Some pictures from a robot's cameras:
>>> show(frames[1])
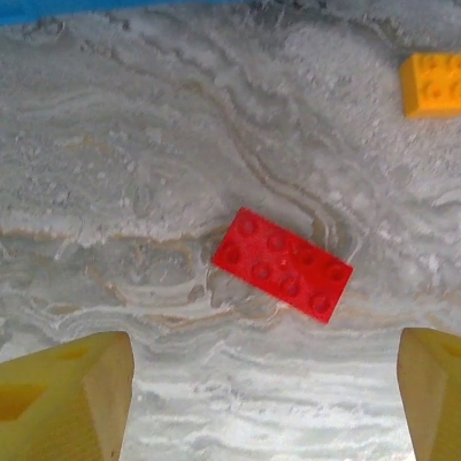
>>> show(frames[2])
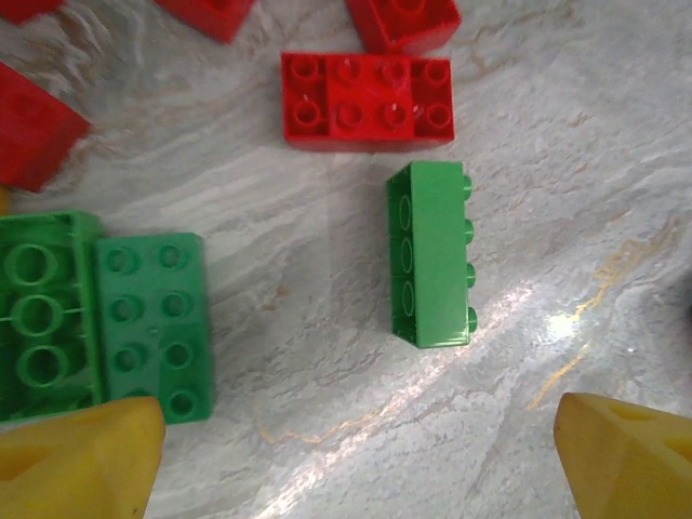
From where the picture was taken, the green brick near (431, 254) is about 14.3 cm away.
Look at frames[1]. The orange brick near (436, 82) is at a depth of 24.3 cm.
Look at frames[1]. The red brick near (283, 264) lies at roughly 21.8 cm from the camera.
